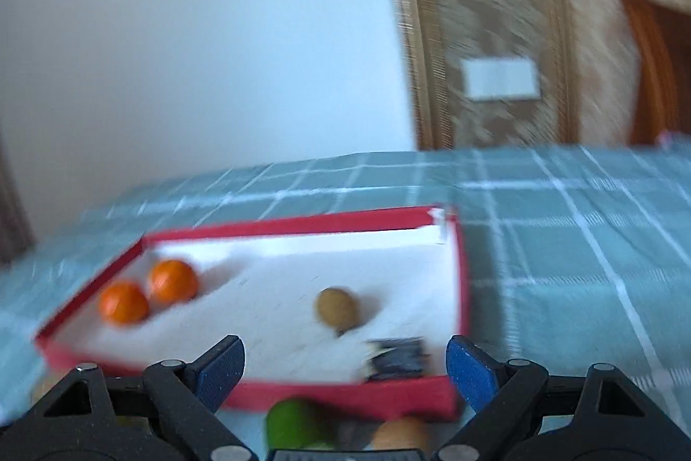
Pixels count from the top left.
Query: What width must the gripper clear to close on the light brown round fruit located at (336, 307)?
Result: 3 cm.
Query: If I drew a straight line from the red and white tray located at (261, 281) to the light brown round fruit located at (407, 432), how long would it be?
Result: 20 cm.
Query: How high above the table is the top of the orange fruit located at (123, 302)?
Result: 4 cm.
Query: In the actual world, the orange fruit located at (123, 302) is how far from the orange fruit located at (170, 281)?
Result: 4 cm.
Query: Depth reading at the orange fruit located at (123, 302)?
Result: 28 cm.
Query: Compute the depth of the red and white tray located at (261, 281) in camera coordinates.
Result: 32 cm.
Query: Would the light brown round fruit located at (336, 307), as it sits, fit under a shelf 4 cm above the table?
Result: Yep.
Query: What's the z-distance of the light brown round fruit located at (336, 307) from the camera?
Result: 25 cm.
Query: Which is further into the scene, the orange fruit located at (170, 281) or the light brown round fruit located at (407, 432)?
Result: The orange fruit.
